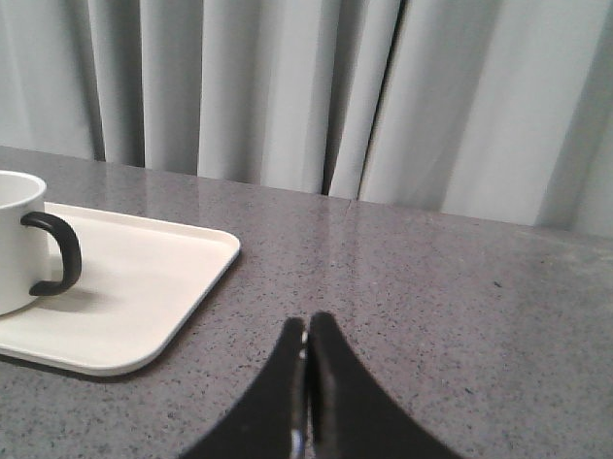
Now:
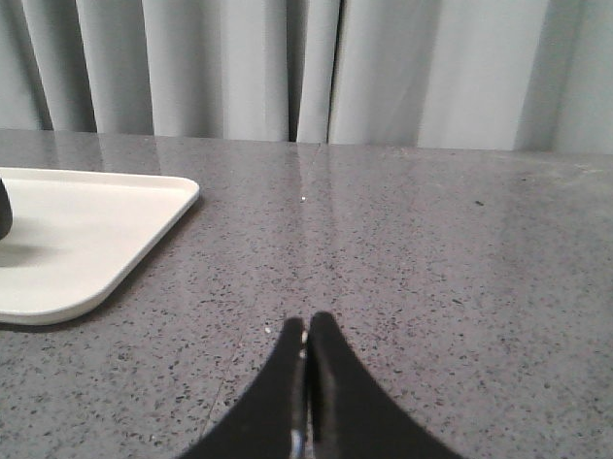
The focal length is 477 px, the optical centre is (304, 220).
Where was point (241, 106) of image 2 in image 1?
[281, 157]
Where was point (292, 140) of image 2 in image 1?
[325, 193]
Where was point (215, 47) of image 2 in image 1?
[262, 101]
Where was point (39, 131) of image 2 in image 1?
[92, 161]
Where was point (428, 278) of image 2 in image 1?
[444, 364]
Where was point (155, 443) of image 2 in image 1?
out of view
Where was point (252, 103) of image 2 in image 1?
[291, 156]
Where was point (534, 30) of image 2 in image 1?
[564, 119]
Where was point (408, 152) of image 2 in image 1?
[433, 218]
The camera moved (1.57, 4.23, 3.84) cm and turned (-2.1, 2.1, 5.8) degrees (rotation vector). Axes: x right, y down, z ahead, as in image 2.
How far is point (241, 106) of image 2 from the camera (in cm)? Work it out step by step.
Match in image 1: (281, 157)
Lens distortion: small
Corrected for the turn = (281, 157) rotated by (2.1, -2.1, -5.8) degrees = (256, 143)
Shift in y = 143 − 106 = 37 px
Pixels from centre = 143 − 220 = -77 px
Depth = (focal length × move down − pixels from centre × move ahead) ÷ shift = (477 × 4.23 − (-77) × 3.84) ÷ 37 = (2017.71 − (-295.68)) ÷ 37 = 2313.39 ÷ 37 = 62.5 cm
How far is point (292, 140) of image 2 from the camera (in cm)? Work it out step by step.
Match in image 1: (325, 193)
Lens distortion: small
Corrected for the turn = (325, 193) rotated by (2.1, -2.1, -5.8) degrees = (304, 174)
Shift in y = 174 − 140 = 34 px
Pixels from centre = 174 − 220 = -46 px
Depth = (focal length × move down − pixels from centre × move ahead) ÷ shift = (477 × 4.23 − (-46) × 3.84) ÷ 34 = (2017.71 − (-176.64)) ÷ 34 = 2194.35 ÷ 34 = 64.5 cm
